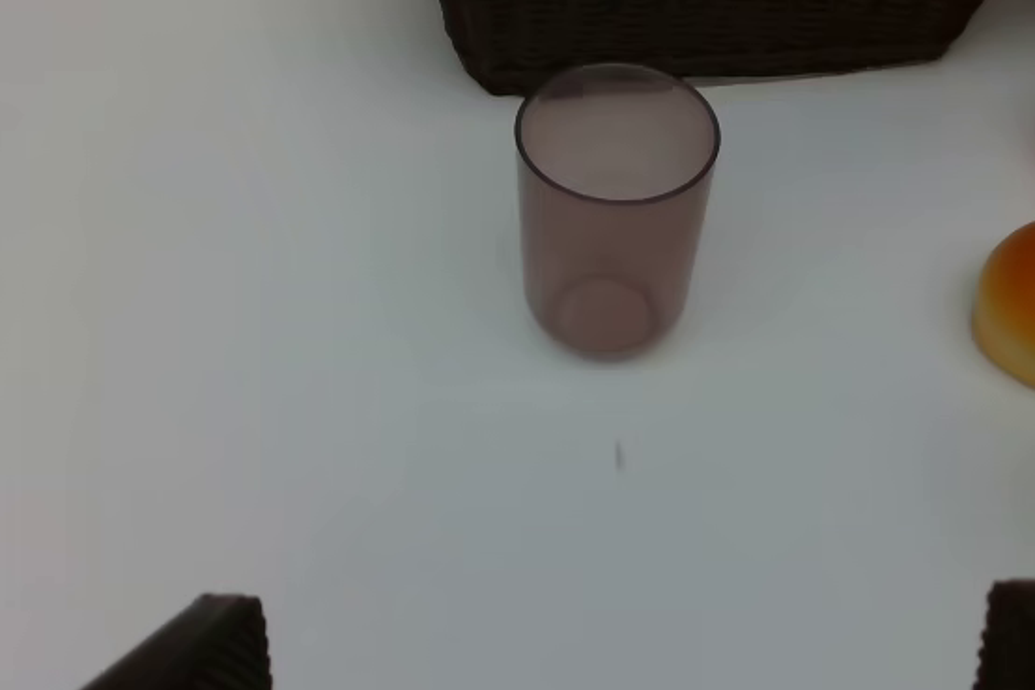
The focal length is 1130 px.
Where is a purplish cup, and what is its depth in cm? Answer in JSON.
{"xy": [615, 208], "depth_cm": 35.2}
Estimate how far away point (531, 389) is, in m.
0.425
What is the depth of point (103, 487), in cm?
39.2
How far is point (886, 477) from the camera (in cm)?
40.9
